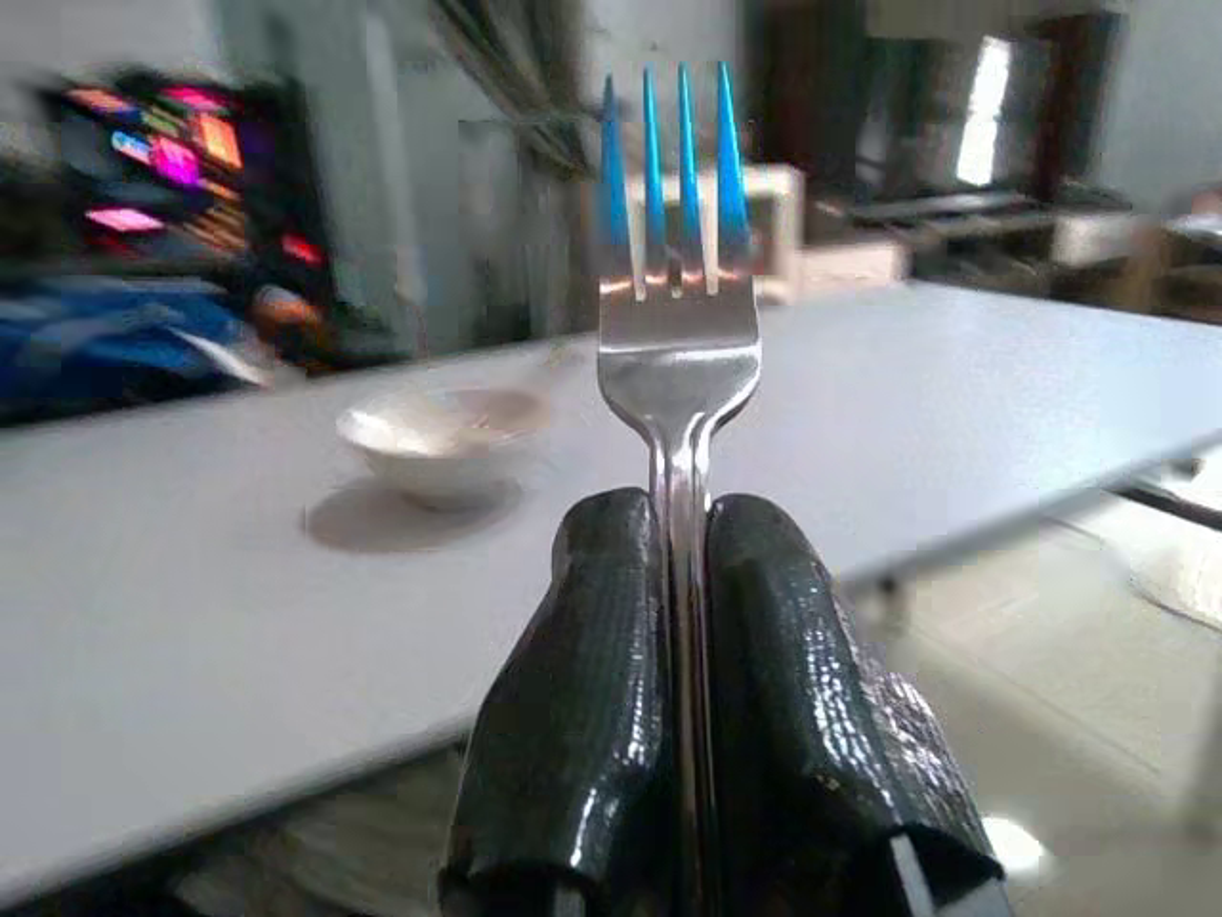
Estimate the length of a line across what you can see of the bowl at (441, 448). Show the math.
Actual size ≈ 11.6 cm
Edge pixels: (359, 452), (536, 445)
Size in pixels = √((536 − 359)² + (452 − 445)²) = 177 px
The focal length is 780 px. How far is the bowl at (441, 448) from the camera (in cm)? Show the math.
Distance = focal length × actual size ÷ size in pixels = 780 × 11.6 ÷ 177 = 51.1 cm
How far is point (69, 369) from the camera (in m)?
0.851
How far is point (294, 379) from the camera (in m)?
0.942
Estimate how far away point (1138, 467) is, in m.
0.543
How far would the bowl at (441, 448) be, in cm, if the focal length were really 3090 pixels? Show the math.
Distance = focal length × actual size ÷ size in pixels = 3090 × 11.6 ÷ 177 = 202.5 cm
